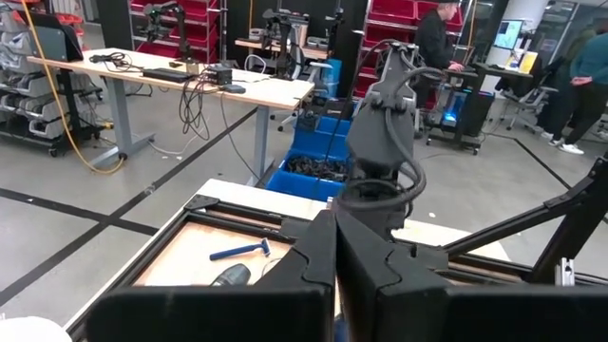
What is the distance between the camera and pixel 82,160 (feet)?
7.9
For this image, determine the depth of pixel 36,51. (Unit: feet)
6.6
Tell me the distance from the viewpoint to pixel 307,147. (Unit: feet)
8.3
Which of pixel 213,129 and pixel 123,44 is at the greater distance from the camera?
pixel 123,44
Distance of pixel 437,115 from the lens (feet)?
12.6
